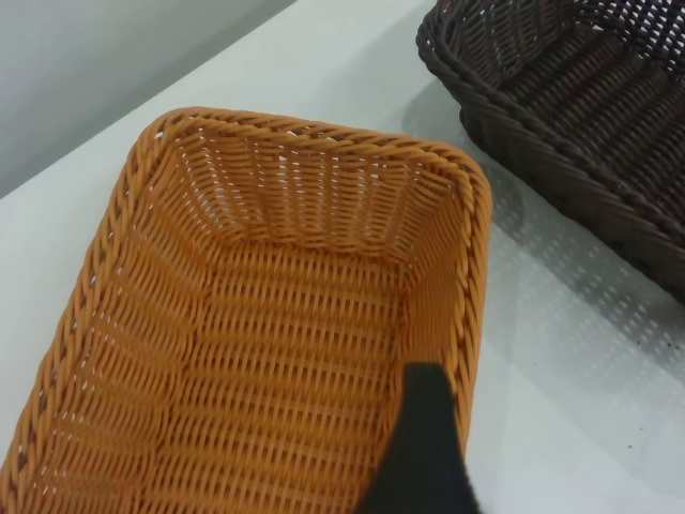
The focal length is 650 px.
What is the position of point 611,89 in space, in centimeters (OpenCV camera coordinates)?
(18.3, -12.2, 46.1)

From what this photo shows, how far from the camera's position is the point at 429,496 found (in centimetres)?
8.8

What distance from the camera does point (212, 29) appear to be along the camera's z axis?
1.776 ft

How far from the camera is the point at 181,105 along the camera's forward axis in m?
0.475

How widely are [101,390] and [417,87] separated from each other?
0.294 metres

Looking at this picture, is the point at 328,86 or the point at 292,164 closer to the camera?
the point at 292,164

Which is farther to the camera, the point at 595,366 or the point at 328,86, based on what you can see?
the point at 328,86

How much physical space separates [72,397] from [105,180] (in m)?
0.183

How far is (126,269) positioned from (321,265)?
0.116 meters

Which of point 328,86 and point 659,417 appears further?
point 328,86

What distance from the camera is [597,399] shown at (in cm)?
37.2

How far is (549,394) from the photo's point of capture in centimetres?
37.4

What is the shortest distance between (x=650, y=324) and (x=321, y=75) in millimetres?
278

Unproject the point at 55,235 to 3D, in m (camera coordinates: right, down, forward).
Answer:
(-0.190, -0.019, 0.429)

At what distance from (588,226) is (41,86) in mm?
389

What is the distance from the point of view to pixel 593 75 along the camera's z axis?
0.467 m

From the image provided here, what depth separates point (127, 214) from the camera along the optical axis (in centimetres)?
34.1

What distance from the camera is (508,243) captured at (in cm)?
41.6

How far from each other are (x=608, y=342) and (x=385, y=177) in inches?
6.45

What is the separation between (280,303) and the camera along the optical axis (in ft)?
1.291

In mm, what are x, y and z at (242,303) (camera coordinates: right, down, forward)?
(-64, 23, 395)
